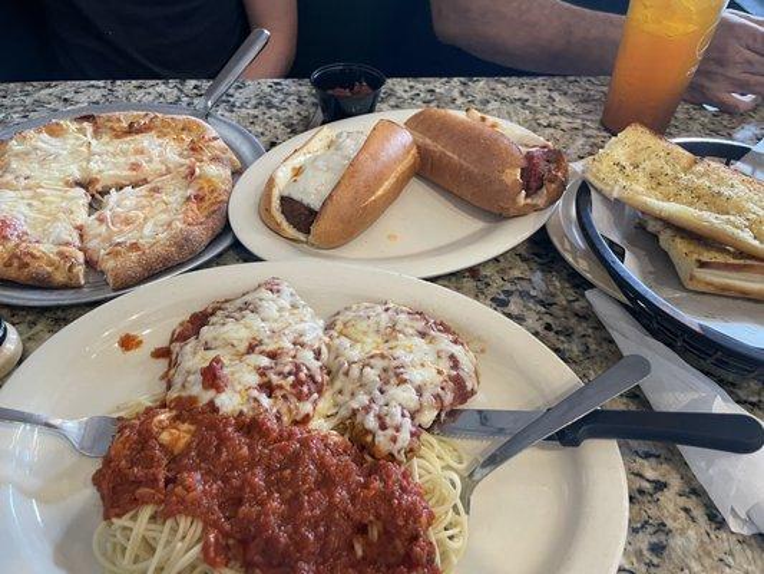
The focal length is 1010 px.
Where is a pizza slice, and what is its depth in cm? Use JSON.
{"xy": [148, 148], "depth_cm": 84.3}
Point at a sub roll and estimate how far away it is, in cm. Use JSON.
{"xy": [488, 161], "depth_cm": 79.8}
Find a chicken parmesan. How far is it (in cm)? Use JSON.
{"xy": [251, 355], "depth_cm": 62.3}
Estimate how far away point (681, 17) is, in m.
0.82
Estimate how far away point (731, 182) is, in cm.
76.2
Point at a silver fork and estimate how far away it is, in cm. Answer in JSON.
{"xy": [558, 419], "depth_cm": 59.6}
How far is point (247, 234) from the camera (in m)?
0.75
